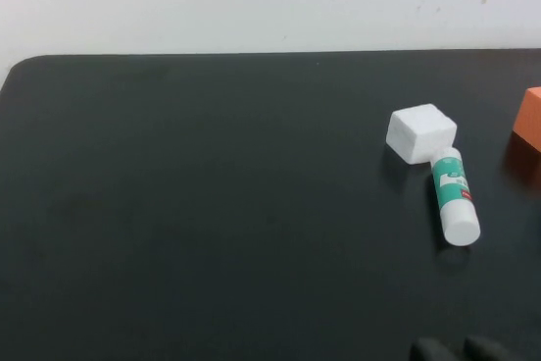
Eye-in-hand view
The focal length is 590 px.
Tell me how wide the white cube seen at (x=421, y=131) is. Give it in millimetres.
Answer:
43 millimetres
Could you tell me how far apart the white cube seen at (x=421, y=131) and the glue stick seen at (x=453, y=197) really are? Give it in millimetres.
Answer:
69 millimetres
